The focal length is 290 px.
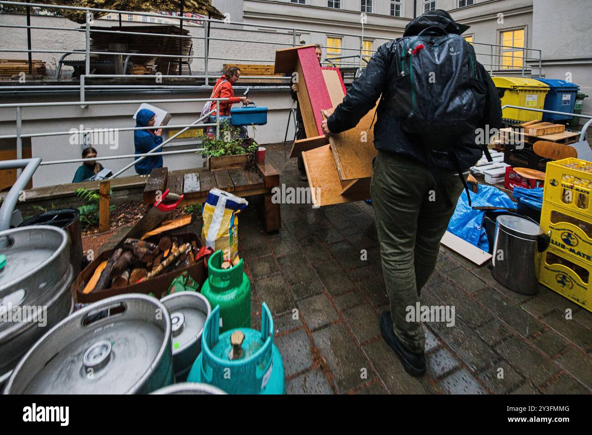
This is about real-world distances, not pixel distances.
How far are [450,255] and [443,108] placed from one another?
2150mm

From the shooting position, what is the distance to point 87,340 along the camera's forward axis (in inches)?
43.6

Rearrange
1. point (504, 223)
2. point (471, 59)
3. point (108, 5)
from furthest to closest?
point (108, 5), point (504, 223), point (471, 59)

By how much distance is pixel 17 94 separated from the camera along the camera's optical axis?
5.59 meters

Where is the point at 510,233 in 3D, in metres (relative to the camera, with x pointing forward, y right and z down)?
(2.67, 1.95, 0.15)

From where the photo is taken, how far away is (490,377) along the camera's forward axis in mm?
1826

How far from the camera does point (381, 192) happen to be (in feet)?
5.95

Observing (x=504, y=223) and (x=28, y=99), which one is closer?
(x=504, y=223)

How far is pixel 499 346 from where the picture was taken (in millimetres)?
2031

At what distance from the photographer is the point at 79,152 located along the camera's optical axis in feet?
21.1

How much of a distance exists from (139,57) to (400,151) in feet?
28.4

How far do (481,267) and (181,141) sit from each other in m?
6.93

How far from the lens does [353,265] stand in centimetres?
295

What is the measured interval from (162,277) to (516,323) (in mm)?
2644

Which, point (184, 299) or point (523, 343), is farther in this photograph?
point (523, 343)

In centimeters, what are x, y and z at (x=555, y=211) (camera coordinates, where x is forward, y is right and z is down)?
(260, 230, -5)

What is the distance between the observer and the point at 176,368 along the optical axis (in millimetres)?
1412

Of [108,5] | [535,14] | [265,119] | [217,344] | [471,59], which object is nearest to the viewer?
[217,344]

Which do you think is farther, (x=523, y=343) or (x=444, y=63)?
(x=523, y=343)

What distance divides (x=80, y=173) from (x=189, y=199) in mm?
2577

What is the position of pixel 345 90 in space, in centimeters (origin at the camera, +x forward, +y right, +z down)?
(330, 56, -143)

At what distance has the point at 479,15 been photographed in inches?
731
